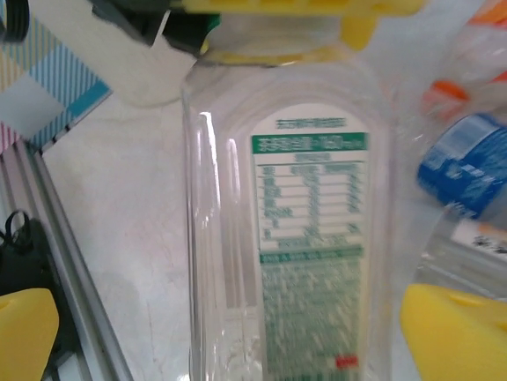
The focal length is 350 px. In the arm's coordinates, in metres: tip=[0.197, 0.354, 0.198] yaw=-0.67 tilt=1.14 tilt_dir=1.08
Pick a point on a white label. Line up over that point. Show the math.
White label: at (481, 236)
Where the gripper would land: (330, 379)
Offset right in the picture ~ 0.103 m
Offset up in the picture ~ 0.059 m
Picture right, in the arm's axes = (cos(yaw), sin(yaw)) = (cos(-0.67), sin(-0.67)) = (0.784, -0.621)
Picture up, in the arm's axes = (-sin(yaw), cos(yaw)) = (0.621, 0.784)
Move = offset right * picture right + offset up * picture up = 0.103 * (0.784, -0.621) + 0.059 * (0.621, 0.784) = (0.117, -0.018) m
Target = tip + move = (0.197, 0.354) + (0.117, -0.018) = (0.314, 0.336) m
Distance to move = sqrt(0.117**2 + (-0.018)**2) = 0.118 m
Lined up to begin with (within 0.02 m)? 0.118 >= 0.02, so no
